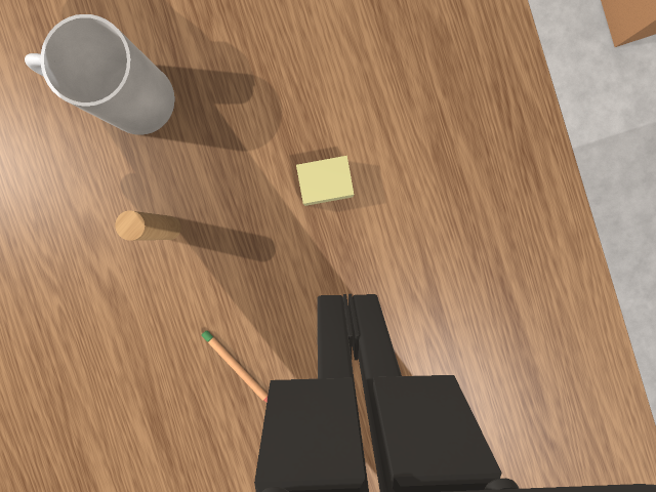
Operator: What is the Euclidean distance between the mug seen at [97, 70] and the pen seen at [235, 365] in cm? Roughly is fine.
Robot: 34 cm
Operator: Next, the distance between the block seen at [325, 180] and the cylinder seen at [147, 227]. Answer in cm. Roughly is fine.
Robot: 17 cm
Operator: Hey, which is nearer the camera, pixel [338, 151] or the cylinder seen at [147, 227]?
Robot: The cylinder seen at [147, 227]
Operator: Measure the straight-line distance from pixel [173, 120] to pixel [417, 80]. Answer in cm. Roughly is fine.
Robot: 27 cm
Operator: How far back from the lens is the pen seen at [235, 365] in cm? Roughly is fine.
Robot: 36 cm
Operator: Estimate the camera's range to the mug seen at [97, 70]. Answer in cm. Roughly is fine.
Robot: 34 cm
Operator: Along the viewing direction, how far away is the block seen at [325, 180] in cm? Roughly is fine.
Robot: 34 cm
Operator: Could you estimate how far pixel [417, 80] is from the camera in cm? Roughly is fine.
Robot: 36 cm
